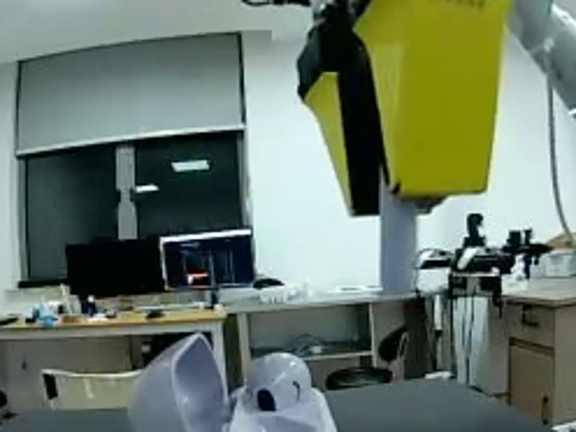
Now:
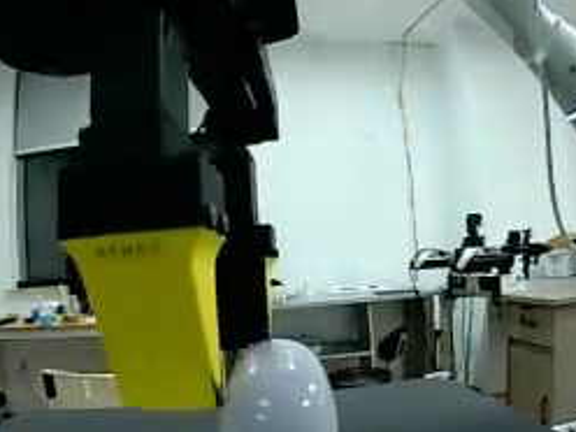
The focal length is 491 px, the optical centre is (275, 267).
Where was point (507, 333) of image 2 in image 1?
[508, 333]
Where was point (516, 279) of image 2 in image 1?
[517, 279]
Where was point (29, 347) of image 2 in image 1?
[29, 347]
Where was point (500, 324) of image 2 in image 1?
[501, 324]
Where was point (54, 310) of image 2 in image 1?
[55, 310]
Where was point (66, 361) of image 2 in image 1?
[67, 361]
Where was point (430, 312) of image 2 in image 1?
[431, 312]
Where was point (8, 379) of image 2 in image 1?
[8, 380]
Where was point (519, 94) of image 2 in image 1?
[521, 92]
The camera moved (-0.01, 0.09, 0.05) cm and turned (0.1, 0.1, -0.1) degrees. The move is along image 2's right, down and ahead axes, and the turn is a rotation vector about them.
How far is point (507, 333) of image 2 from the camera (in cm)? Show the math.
Match in image 1: (508, 333)
Lens distortion: too large to triangulate
Depth by eye ≈ 190.5 cm
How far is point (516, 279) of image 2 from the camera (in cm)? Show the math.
Match in image 1: (517, 279)
Lens distortion: too large to triangulate
Depth by eye ≈ 200.3 cm
